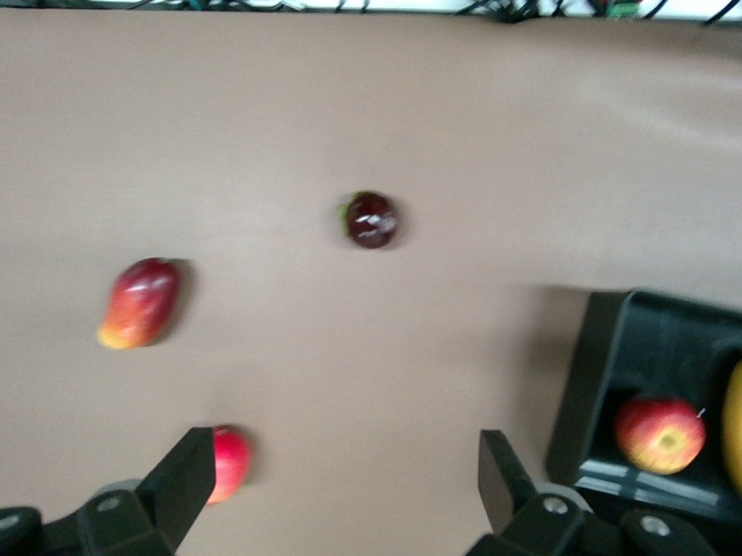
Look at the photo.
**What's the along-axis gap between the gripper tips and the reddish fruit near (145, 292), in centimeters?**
32.4

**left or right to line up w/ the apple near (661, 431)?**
right

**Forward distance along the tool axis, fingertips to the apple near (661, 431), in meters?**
0.265

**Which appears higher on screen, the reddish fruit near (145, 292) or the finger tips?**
the reddish fruit near (145, 292)

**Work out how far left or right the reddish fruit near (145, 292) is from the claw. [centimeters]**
left: 23.9

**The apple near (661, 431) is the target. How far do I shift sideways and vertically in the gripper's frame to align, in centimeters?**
right: 29.1, then down: 10.7

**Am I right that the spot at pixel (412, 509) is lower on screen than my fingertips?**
yes

